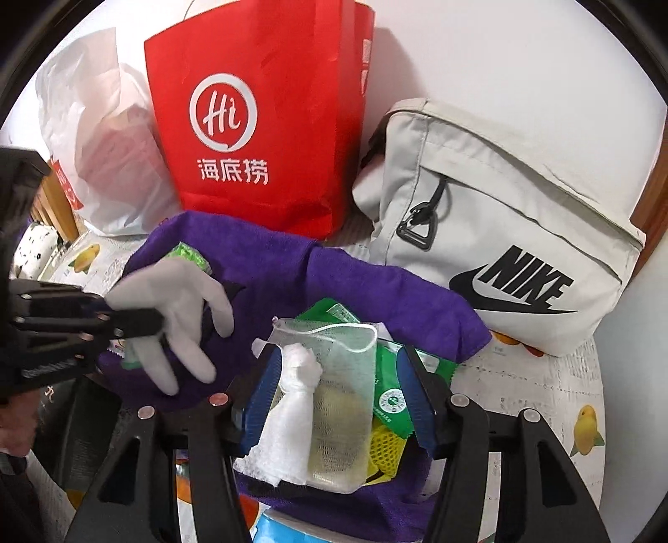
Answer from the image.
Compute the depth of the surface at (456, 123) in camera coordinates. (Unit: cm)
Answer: The surface at (456, 123) sits about 15.8 cm away.
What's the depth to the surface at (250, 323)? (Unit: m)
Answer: Depth: 0.221 m.
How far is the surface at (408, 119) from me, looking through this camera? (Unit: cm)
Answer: 17.9 cm or so.
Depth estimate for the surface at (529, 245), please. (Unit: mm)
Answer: 169 mm or so.
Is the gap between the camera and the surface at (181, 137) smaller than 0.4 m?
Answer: Yes.
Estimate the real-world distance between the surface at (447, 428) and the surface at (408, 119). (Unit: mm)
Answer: Approximately 217 mm.
